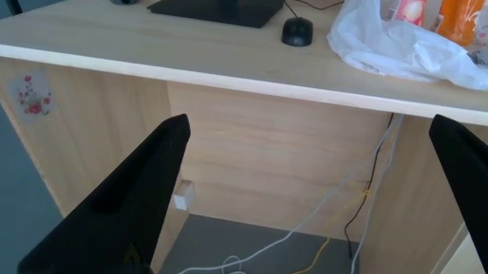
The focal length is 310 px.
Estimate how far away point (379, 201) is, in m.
1.078
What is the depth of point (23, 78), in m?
0.535
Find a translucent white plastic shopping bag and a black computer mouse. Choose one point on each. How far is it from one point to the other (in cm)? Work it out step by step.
Translucent white plastic shopping bag: at (389, 48), depth ≈ 42.7 cm
Black computer mouse: at (296, 37), depth ≈ 51.1 cm
Difference across the image ≈ 13.2 cm
Depth difference = 51.1 - 42.7 = 8.4 cm
Distance = √(difference across the image² + depth difference²) = √(13.2² + 8.4²) = 15.6 cm
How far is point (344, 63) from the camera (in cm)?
47.0
